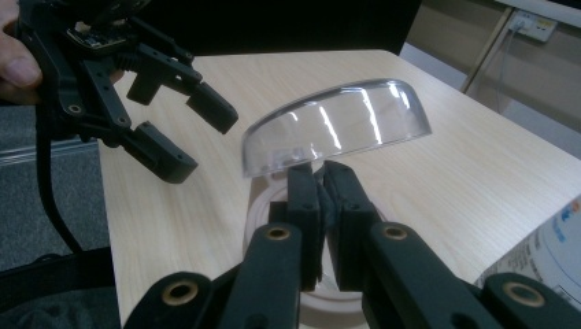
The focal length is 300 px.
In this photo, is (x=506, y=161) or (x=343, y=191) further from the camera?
(x=506, y=161)

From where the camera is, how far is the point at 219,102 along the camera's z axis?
0.781ft

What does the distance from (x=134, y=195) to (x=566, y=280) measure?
28.5 centimetres

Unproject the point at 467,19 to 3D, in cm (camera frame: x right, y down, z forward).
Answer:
(93.3, -75.7, 154.9)

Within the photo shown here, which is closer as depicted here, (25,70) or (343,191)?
(343,191)

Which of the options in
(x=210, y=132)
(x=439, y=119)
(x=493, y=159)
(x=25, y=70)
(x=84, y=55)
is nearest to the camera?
(x=25, y=70)

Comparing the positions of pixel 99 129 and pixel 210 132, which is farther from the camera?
pixel 210 132

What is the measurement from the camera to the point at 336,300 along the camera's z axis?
11.9 cm

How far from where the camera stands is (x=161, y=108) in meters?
0.367

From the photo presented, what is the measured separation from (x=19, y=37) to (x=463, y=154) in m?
0.454

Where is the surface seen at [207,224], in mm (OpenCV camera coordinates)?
(-70, 51, 251)

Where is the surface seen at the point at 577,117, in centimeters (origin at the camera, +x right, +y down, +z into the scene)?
(122.8, -20.1, 126.5)

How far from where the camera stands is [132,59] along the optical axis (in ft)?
0.677

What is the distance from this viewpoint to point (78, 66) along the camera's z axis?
0.172 metres

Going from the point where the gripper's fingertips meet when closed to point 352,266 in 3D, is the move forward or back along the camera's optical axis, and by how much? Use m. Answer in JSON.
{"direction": "back", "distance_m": 0.035}

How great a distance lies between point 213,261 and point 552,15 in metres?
1.684

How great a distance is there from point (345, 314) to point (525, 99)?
1756 millimetres

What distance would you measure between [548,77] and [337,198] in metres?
1.734

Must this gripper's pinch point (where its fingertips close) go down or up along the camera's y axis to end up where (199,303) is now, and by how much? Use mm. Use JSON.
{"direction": "down", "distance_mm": 18}

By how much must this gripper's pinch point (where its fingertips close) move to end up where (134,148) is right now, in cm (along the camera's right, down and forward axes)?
(-10.0, -1.6, 6.1)

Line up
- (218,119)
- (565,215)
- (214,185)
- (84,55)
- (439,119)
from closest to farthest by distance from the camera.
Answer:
(565,215) < (84,55) < (218,119) < (214,185) < (439,119)

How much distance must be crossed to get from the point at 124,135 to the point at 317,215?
0.462 feet

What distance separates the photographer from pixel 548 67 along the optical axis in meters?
1.319

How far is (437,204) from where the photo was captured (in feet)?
1.030

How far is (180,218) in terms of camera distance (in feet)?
0.823

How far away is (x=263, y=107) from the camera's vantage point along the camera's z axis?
40.7 cm

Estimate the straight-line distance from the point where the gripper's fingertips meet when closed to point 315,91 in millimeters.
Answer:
379
